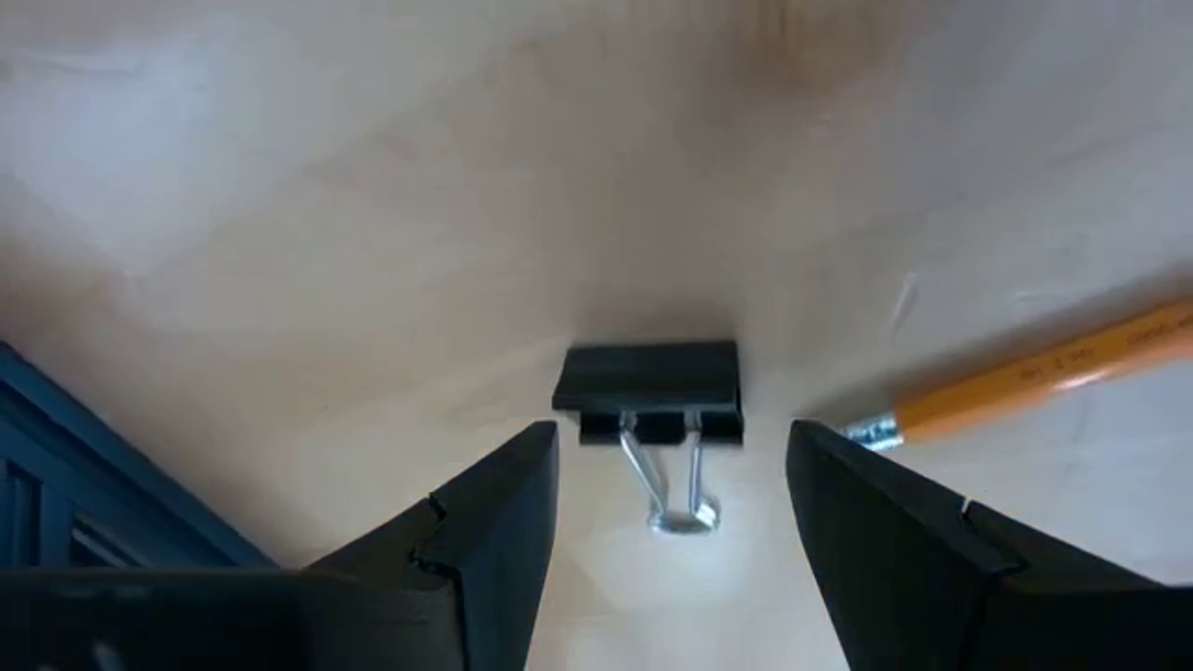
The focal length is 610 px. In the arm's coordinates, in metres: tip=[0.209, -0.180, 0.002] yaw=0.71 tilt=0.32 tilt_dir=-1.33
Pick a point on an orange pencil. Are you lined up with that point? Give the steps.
Orange pencil: at (1141, 343)
Going straight down, the gripper lands at: (659, 425)
Gap right in the picture ≈ 0.071 m
Gap up in the picture ≈ 0.026 m
Picture right, in the arm's axes = (cos(yaw), sin(yaw)) = (cos(0.71), sin(0.71)) = (0.758, 0.652)
Picture up, in the arm's axes = (-sin(yaw), cos(yaw)) = (-0.652, 0.758)
Move = gap right × picture right + gap up × picture up = 0.071 × (0.758, 0.652) + 0.026 × (-0.652, 0.758) = (0.037, 0.066) m
Goal = tip + move = (0.209, -0.180) + (0.037, 0.066) = (0.246, -0.114) m
Length of the move = √(0.037² + 0.066²) = 0.076 m
Lined up (within 0.02 m)? 0.076 ≥ 0.02, so no
